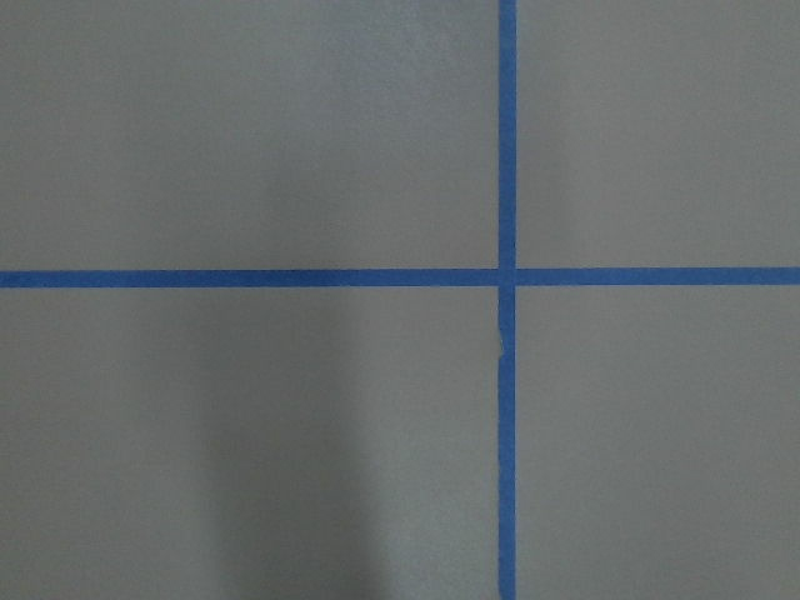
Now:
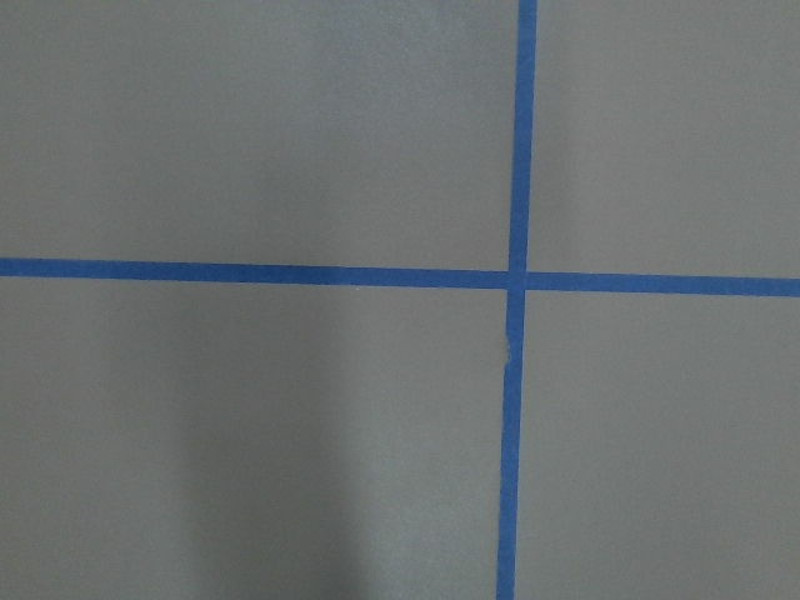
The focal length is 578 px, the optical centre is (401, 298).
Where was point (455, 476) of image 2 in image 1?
[455, 467]
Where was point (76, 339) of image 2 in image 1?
[94, 345]
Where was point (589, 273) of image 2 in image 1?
[576, 267]
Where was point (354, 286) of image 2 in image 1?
[352, 288]
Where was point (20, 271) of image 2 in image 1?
[41, 283]
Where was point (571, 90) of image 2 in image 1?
[553, 95]
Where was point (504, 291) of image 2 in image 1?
[495, 288]
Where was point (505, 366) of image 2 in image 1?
[499, 360]
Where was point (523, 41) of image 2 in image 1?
[504, 51]
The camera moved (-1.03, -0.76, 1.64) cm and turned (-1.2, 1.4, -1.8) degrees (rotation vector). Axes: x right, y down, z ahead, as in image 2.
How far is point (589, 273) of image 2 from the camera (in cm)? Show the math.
Same point in image 1: (576, 267)
Lens distortion: small
Without the rotation = (576, 267) rotated by (1.2, -1.4, 1.8) degrees = (562, 260)
Disparity in x = 562 - 589 = -27 px
Pixels from centre = 562 - 401 = 161 px
Depth = (focal length * move right - pixels from centre * move ahead) / disparity = (578 * (-1.03) - 161 * 1.64) / (-27) = (-595.34 - 264.04) / (-27) = -859.38 / (-27) = 31.8 cm
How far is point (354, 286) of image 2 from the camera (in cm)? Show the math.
Same point in image 1: (352, 288)
Lens distortion: small
Without the rotation = (352, 288) rotated by (1.2, -1.4, 1.8) degrees = (338, 274)
Disparity in x = 338 - 354 = -16 px
Pixels from centre = 338 - 401 = -63 px
Depth = (focal length * move right - pixels from centre * move ahead) / disparity = (578 * (-1.03) - (-63) * 1.64) / (-16) = (-595.34 - (-103.32)) / (-16) = -492.02 / (-16) = 30.8 cm
